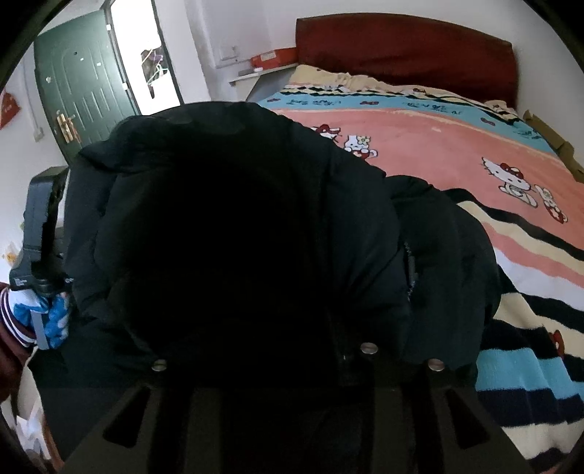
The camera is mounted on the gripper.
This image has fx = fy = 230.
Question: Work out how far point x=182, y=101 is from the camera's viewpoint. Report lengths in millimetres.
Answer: 1117 mm.

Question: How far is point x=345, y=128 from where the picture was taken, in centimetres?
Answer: 58.7 cm.

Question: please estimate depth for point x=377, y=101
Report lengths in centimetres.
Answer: 79.1 cm.

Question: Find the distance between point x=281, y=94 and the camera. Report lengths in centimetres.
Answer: 107.1 cm.

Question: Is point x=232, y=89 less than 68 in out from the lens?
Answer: Yes.

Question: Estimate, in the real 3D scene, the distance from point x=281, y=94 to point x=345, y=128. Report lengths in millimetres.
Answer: 756 mm.

